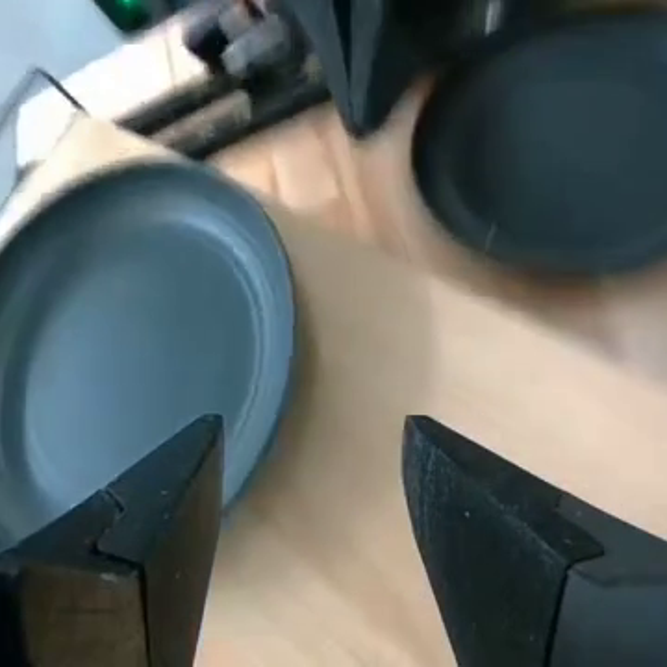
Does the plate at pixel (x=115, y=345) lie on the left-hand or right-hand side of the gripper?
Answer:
Left
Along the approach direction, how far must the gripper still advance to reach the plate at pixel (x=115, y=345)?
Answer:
15.9 cm
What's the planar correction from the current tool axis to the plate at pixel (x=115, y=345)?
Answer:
Left 8.0 cm, then down 4.1 cm
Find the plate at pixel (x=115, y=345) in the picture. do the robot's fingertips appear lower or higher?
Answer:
Lower
